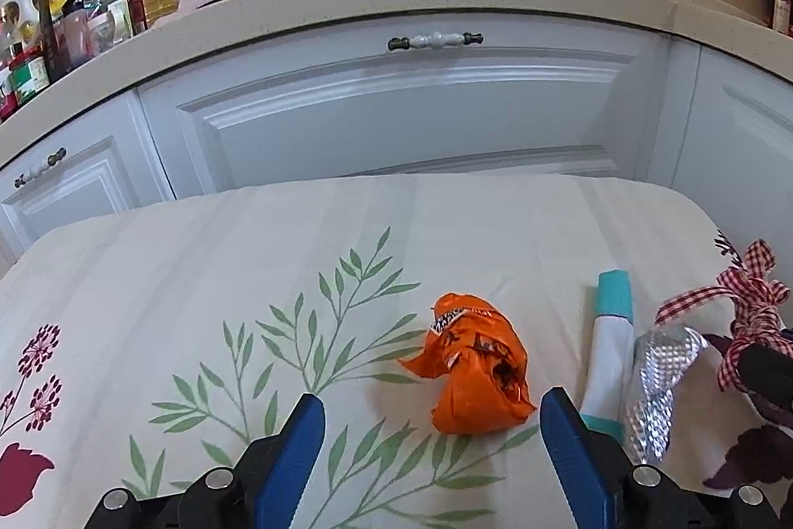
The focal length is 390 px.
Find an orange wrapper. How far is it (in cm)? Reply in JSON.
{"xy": [473, 343], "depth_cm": 12.2}
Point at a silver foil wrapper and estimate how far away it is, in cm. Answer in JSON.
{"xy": [664, 351], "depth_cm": 14.1}
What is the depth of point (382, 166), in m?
0.515
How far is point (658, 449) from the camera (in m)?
0.117
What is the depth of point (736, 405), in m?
0.133
